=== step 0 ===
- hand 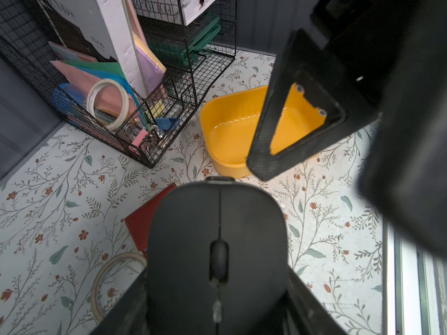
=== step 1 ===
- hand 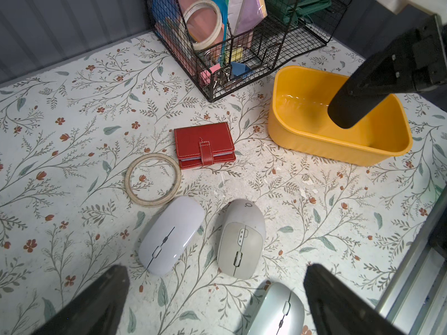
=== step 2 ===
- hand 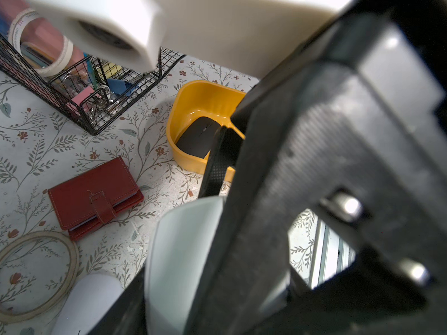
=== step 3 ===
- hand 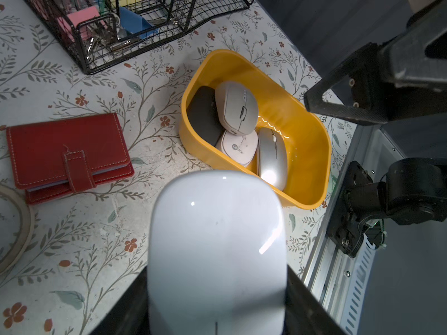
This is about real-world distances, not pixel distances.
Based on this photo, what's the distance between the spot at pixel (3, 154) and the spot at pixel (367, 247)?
approx. 580 mm
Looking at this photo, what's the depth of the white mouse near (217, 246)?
approx. 66 mm
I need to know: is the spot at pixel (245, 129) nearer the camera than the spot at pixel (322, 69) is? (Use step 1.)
yes
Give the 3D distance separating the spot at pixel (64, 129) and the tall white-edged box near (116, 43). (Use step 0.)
approx. 282 mm
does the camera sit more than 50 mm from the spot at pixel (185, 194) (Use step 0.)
yes
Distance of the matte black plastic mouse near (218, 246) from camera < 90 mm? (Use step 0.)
yes
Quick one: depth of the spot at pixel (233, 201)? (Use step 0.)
approx. 71 mm
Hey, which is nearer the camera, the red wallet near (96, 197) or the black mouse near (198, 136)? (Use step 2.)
the red wallet
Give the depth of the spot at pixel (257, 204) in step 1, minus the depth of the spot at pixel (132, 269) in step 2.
72 mm
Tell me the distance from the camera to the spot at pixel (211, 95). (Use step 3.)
approx. 294 mm
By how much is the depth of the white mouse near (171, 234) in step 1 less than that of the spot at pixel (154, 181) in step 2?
47 mm
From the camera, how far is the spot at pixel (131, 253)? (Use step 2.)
approx. 257 mm
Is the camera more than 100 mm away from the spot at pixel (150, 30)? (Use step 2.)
no
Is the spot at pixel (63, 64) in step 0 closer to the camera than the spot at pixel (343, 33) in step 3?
yes
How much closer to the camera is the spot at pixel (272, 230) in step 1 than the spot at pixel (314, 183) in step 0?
54 mm
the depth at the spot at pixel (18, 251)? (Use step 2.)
approx. 224 mm
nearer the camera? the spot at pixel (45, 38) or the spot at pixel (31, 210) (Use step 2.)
the spot at pixel (31, 210)
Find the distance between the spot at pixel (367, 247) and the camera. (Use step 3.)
approx. 393 mm
